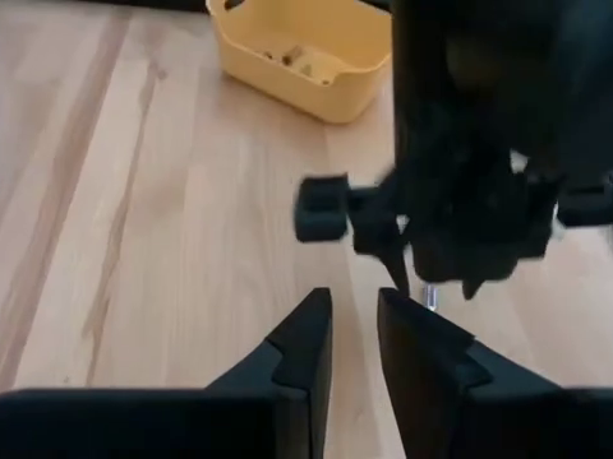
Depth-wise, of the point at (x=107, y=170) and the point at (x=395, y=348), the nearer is the point at (x=395, y=348).
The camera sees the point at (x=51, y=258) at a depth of 0.317 m.
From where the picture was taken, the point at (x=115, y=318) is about 0.296 m away.
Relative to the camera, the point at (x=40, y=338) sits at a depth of 0.280 m.
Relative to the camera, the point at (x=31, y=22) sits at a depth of 0.498 m.
